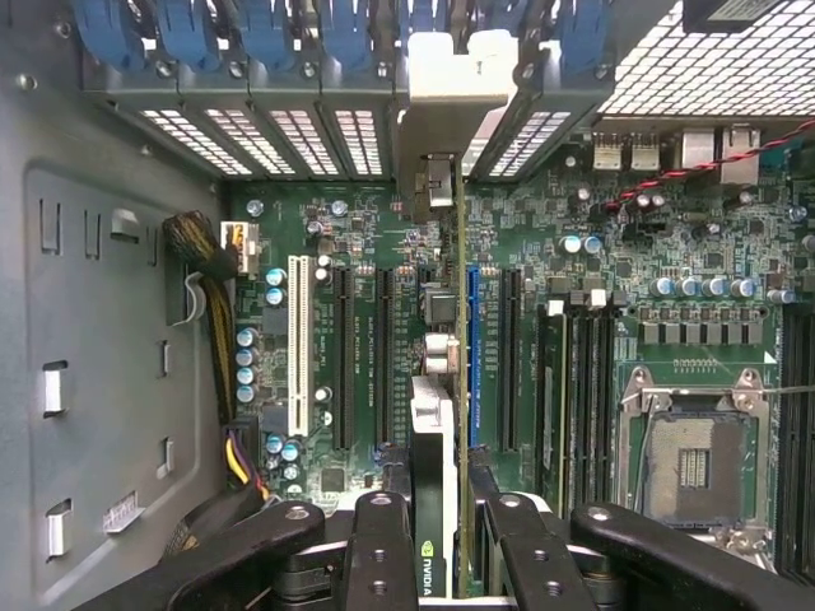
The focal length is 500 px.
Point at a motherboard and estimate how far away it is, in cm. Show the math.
Location: (627, 344)
Opposite edges: (239, 355), (785, 358)
Apparent size = sqrt((785 - 239)^2 + (358 - 355)^2) = 546 px
Physical size ≈ 27.3 cm
Distance from the camera = focal length * physical size / apparent size = 500 * 27.3 / 546 = 25.0 cm
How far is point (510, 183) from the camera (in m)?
0.25
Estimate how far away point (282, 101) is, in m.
0.15
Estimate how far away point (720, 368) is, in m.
0.25
